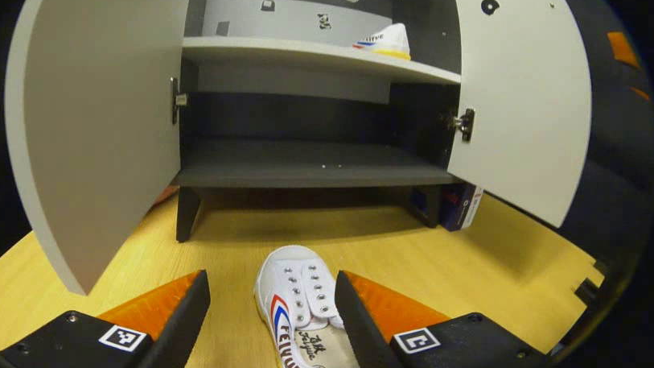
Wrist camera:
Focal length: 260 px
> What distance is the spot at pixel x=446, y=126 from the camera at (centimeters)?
43.8 cm.
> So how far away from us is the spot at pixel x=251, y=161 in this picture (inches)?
14.2 in.
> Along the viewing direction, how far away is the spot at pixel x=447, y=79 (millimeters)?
369 mm.
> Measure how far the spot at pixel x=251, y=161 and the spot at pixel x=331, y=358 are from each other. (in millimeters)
304 mm.
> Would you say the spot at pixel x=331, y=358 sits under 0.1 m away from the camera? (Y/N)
N.
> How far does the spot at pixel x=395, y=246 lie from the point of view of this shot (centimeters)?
40.5 cm.
